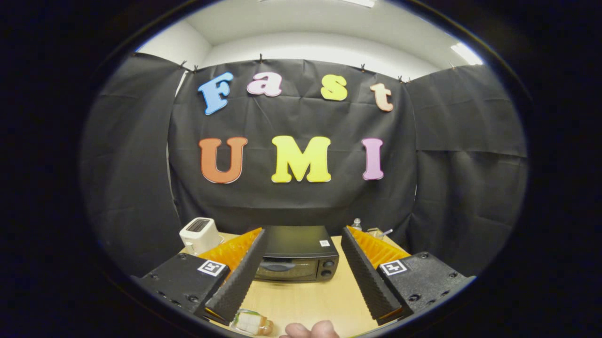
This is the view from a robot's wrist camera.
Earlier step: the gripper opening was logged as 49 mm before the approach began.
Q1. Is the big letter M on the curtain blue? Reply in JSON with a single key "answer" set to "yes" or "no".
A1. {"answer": "no"}

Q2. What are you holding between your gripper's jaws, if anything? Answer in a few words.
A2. Nothing

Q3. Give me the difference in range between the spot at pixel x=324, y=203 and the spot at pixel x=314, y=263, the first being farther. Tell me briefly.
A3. Roughly 49.4 cm farther from the camera.

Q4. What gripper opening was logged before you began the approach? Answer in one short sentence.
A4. The logged gripper opening was 49 mm.

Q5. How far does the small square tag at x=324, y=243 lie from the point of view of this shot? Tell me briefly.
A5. 46.6 cm from the camera.

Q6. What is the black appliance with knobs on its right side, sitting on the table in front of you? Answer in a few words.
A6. A toaster oven

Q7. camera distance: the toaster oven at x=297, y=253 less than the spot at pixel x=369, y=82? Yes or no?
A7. Yes

